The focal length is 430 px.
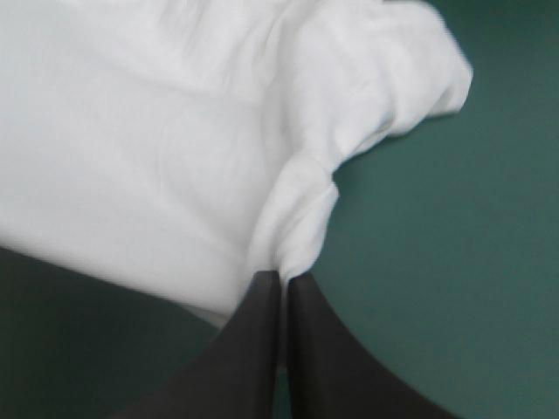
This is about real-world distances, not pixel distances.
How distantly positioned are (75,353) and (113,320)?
0.071ft

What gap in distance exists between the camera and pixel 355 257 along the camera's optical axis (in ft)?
0.72

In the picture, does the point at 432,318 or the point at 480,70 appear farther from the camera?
the point at 480,70

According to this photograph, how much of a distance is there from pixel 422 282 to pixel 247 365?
162 mm

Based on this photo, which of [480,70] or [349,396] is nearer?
[349,396]

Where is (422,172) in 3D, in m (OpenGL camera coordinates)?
(0.078, 0.009, -0.236)

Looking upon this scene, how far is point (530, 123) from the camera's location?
0.25m

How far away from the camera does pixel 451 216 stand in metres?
0.23

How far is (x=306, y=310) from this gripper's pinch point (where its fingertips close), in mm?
29

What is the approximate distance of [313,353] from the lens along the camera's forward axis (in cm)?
7.8

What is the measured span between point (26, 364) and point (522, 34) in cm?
32.9

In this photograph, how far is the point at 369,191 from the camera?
232 millimetres

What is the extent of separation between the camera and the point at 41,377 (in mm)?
198

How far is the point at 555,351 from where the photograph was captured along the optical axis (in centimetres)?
20.6

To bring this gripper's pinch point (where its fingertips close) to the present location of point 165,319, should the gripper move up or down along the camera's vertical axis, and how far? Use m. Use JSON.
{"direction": "down", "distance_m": 0.031}

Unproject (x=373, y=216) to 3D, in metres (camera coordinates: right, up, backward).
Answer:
(0.050, -0.014, -0.227)

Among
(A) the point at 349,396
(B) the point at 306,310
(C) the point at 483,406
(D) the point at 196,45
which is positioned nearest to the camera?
(A) the point at 349,396

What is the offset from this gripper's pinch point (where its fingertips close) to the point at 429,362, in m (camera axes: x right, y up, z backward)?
(0.069, -0.050, -0.082)

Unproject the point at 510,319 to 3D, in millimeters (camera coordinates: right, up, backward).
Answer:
(112, -64, -211)

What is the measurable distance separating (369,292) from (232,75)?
5.42 inches

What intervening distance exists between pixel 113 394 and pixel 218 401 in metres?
0.16

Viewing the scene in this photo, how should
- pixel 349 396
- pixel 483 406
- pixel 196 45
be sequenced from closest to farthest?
pixel 349 396 → pixel 483 406 → pixel 196 45

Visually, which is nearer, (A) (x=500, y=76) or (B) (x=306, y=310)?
(B) (x=306, y=310)

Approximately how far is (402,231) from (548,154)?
96 mm

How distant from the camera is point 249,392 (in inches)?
2.57

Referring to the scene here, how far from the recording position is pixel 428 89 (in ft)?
0.78

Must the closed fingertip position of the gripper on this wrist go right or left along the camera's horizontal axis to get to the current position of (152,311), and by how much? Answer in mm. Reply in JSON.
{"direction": "left", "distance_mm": 62}
